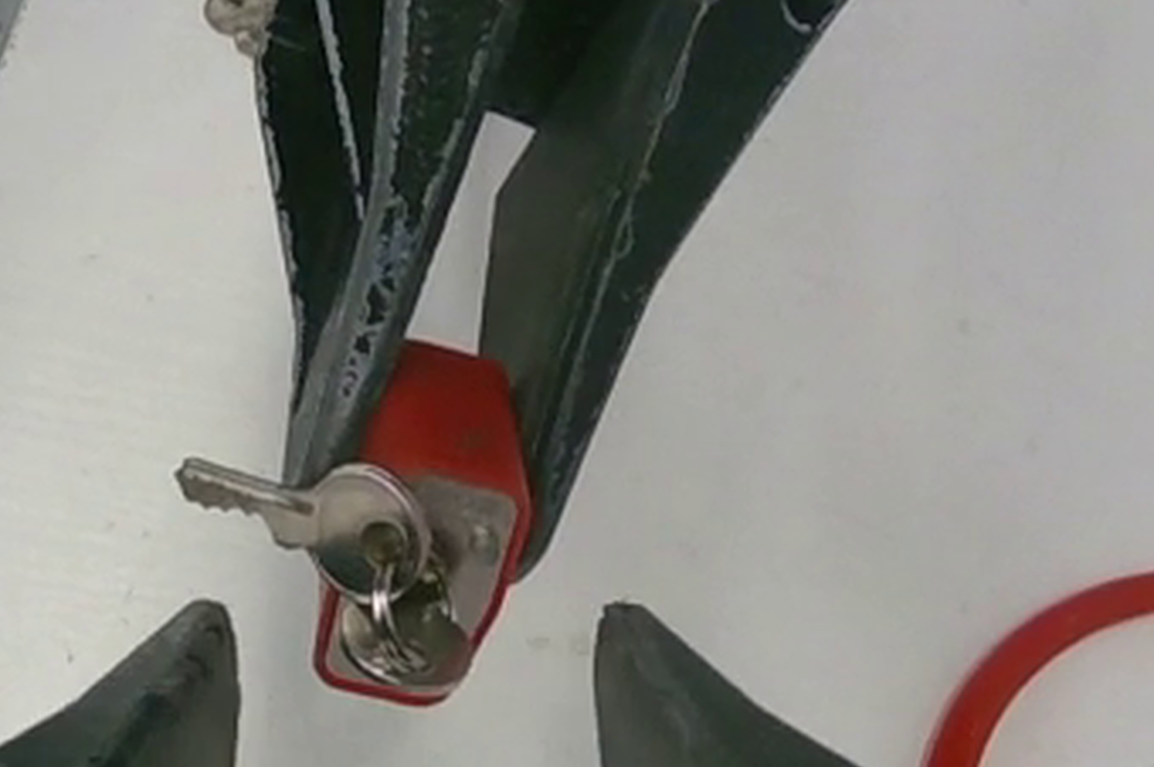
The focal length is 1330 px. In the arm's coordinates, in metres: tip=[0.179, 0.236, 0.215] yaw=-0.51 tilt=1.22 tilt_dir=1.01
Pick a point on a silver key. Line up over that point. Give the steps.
Silver key: at (364, 527)
Where the gripper would land: (420, 633)
Error right in the picture ≈ -0.007 m
Error up in the picture ≈ 0.010 m
Picture right, in the arm's axes = (cos(yaw), sin(yaw)) = (cos(-0.51), sin(-0.51)) = (0.873, -0.488)
Picture up, in the arm's axes = (-sin(yaw), cos(yaw)) = (0.488, 0.873)
Move = error right * picture right + error up * picture up = -0.007 * (0.873, -0.488) + 0.010 * (0.488, 0.873) = (-0.001, 0.012) m
Target = tip + move = (0.179, 0.236) + (-0.001, 0.012) = (0.178, 0.248) m
Length of the move = sqrt((-0.001)^2 + 0.012^2) = 0.012 m
Lined up already (within 0.02 m)? 0.012 < 0.02, so yes
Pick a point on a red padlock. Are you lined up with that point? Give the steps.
Red padlock: at (446, 425)
Where the gripper would land: (420, 633)
Error right in the picture ≈ 0.003 m
Error up in the picture ≈ 0.023 m
Picture right, in the arm's axes = (cos(yaw), sin(yaw)) = (cos(-0.51), sin(-0.51)) = (0.873, -0.488)
Picture up, in the arm's axes = (-sin(yaw), cos(yaw)) = (0.488, 0.873)
Move = error right * picture right + error up * picture up = 0.003 * (0.873, -0.488) + 0.023 * (0.488, 0.873) = (0.014, 0.019) m
Target = tip + move = (0.179, 0.236) + (0.014, 0.019) = (0.193, 0.255) m
Length of the move = sqrt(0.014^2 + 0.019^2) = 0.024 m
Lined up (within 0.02 m)? 0.024 >= 0.02, so no
